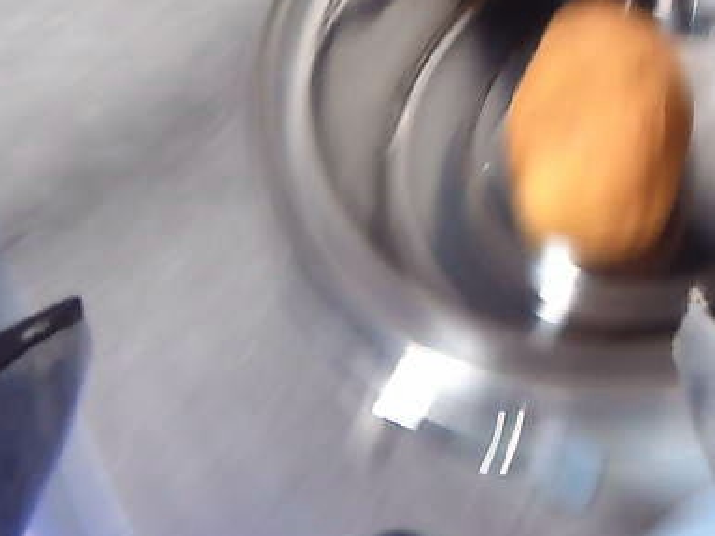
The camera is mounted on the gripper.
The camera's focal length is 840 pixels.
1. does the gripper's pointing line pass within 50 millimeters of the golden-brown oval potato near x=600, y=129
Nope
2. In the direction the gripper is pointing, how far off is the golden-brown oval potato near x=600, y=129 (millimetres)?
143 millimeters
